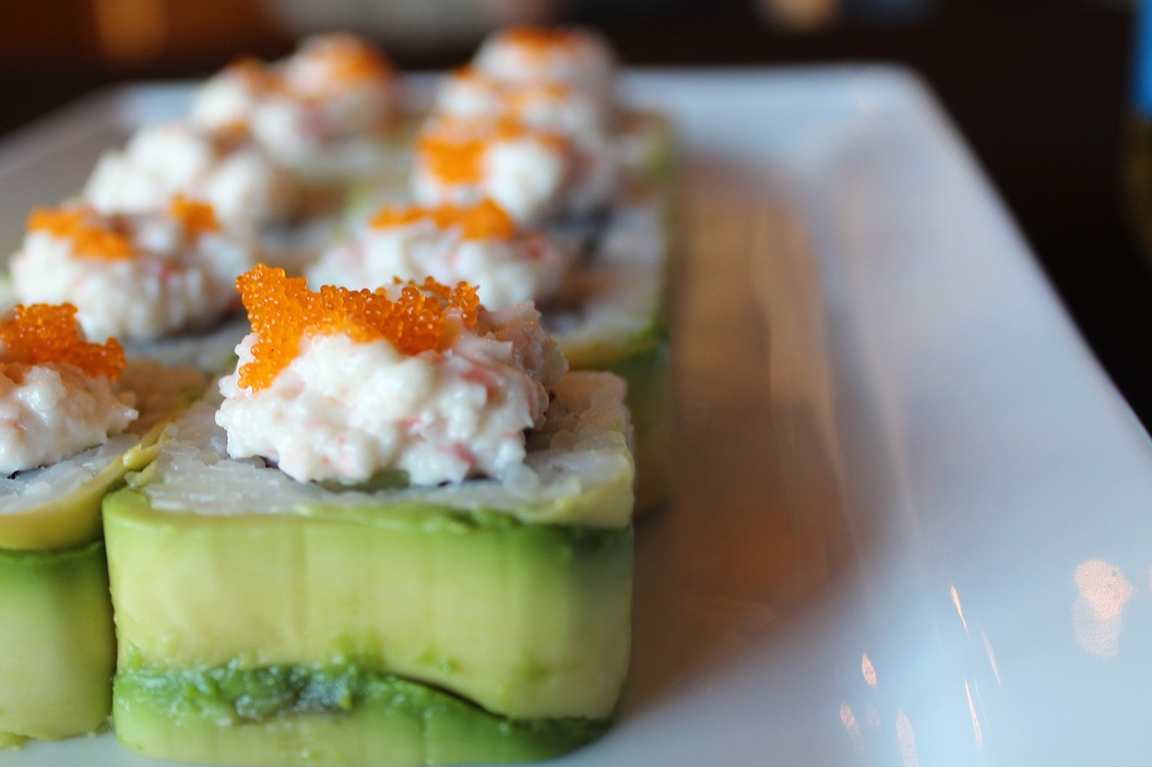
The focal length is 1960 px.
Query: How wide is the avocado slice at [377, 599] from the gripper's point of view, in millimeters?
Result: 21 millimeters
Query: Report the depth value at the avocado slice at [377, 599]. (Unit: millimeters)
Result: 152 millimeters
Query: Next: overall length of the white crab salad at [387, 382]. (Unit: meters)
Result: 0.025 meters
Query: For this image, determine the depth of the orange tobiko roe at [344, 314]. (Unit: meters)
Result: 0.154 meters
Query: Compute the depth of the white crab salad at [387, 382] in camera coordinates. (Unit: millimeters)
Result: 149 millimeters
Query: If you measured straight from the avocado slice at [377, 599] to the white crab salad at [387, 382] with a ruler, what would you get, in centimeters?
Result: 1.8 centimeters
